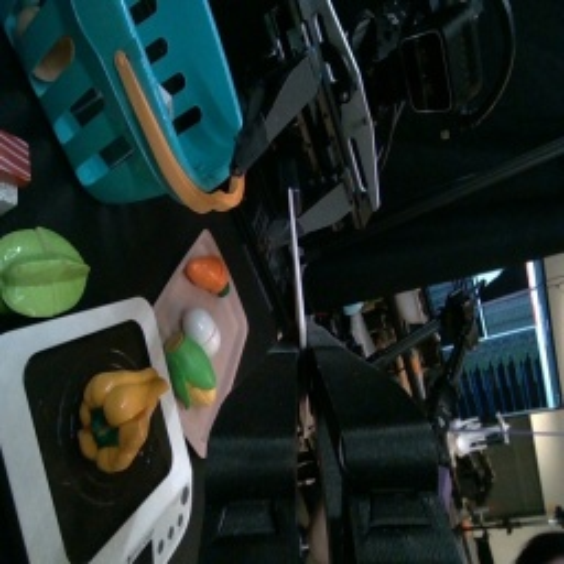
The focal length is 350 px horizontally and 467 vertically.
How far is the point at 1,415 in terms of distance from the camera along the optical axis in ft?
0.68

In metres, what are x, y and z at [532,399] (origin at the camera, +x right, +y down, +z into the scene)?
(1.948, 0.678, 2.676)

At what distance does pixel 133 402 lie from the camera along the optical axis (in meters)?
0.25

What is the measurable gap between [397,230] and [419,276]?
11.8 cm

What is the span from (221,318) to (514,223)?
2.470ft

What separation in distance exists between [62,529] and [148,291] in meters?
0.21

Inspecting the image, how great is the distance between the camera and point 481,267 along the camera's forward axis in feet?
2.97

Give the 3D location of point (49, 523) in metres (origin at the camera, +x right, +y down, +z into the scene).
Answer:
(-0.151, 0.116, 0.221)

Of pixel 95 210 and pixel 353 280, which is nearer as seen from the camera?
pixel 95 210

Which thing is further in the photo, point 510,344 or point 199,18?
point 510,344

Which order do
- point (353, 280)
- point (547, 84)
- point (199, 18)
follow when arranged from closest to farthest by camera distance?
point (199, 18) < point (547, 84) < point (353, 280)

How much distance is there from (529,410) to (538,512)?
550 mm

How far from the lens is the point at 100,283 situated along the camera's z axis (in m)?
0.34

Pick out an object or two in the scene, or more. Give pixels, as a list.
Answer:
- blade (298, 272)

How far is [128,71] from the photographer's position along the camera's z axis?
25.2 cm

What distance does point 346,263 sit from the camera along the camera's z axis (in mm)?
998

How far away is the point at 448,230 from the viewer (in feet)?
2.97

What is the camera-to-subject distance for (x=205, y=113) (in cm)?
43.3
